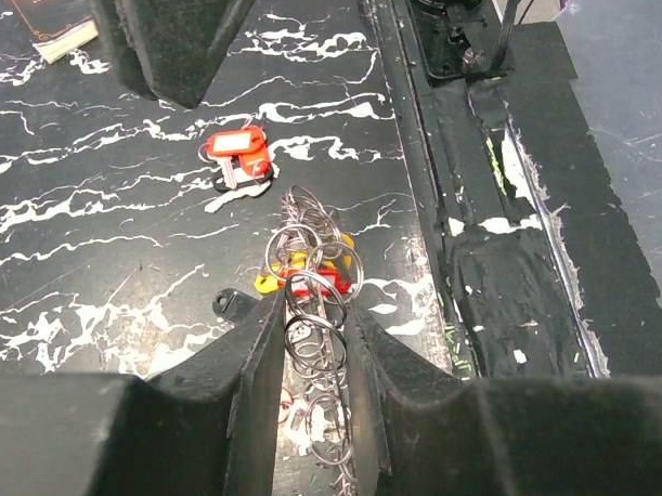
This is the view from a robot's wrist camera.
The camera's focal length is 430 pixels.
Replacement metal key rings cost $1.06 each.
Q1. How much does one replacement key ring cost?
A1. $1.06 each

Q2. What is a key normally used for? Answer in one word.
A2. Unlocking

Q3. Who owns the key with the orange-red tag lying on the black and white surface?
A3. I can't tell from the photo who owns that key.

Q4. which one closer to camera, point (179, 399) or the red tag at pixel (236, 151)?
A4. point (179, 399)

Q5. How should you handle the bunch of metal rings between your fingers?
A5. Grip it firmly but gently and lift slowly, so the linked rings don't snag or slip out.

